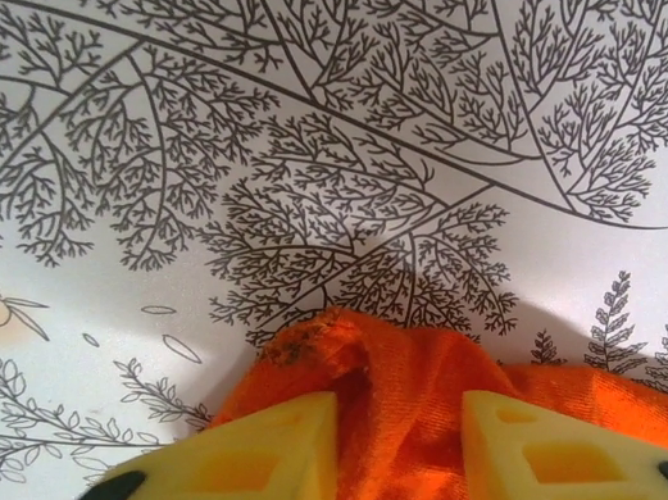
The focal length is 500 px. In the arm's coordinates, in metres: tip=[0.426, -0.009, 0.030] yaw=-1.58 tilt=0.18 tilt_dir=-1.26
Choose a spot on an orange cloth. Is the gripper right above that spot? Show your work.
Orange cloth: at (400, 382)
Spot straight below the gripper: (401, 412)
Gap right in the image ≈ -0.001 m
Gap up in the image ≈ 0.011 m
Image right, in the arm's axes = (cos(yaw), sin(yaw)) = (cos(-1.58), sin(-1.58)) = (-0.009, -1.000)
Image up, in the arm's axes = (-sin(yaw), cos(yaw)) = (1.000, -0.009)
Move = gap right * image right + gap up * image up = -0.001 * (-0.009, -1.000) + 0.011 * (1.000, -0.009) = (0.011, 0.001) m
Goal = tip + move = (0.426, -0.009) + (0.011, 0.001) = (0.437, -0.008) m
Length of the move = sqrt(0.011^2 + 0.001^2) = 0.011 m
Lined up (within 0.02 m)? 0.011 < 0.02, so yes
